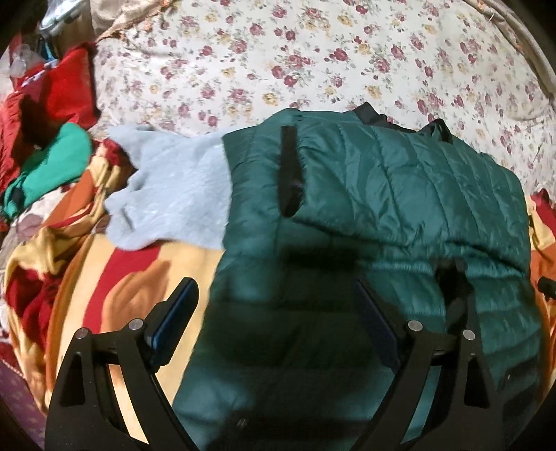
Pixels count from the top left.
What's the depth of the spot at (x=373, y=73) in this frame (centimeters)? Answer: Around 26.5 cm
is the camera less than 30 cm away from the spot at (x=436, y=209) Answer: Yes
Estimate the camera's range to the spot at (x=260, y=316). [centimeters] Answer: Around 14.8 cm
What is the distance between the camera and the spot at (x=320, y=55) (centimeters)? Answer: Around 26.7 cm
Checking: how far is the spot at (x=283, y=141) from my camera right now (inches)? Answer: Around 8.4 in
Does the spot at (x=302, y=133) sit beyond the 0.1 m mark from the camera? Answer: Yes
